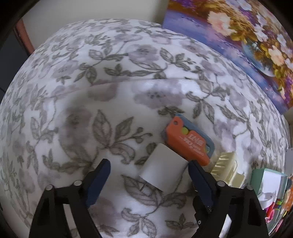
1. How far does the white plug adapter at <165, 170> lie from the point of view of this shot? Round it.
It's about 0.11 m away.
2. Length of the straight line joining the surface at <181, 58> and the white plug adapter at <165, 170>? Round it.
0.21 m or so.
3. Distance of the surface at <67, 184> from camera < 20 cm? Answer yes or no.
yes
